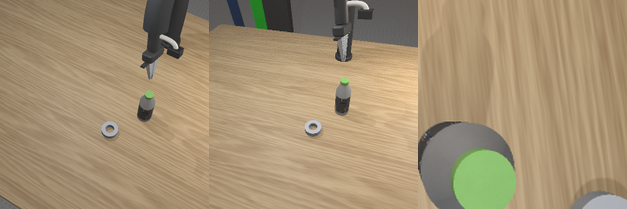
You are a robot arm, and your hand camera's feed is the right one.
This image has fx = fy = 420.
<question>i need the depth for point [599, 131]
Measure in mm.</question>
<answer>About 387 mm.</answer>
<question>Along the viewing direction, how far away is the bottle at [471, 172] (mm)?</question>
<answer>About 197 mm from the camera.</answer>
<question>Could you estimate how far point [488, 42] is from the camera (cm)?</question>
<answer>Its depth is about 36.0 cm.</answer>
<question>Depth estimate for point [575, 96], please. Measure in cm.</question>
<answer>About 38.2 cm.</answer>
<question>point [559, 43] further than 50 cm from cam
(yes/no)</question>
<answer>no</answer>
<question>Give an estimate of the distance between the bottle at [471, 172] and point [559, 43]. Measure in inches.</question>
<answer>It's about 8.2 in.</answer>
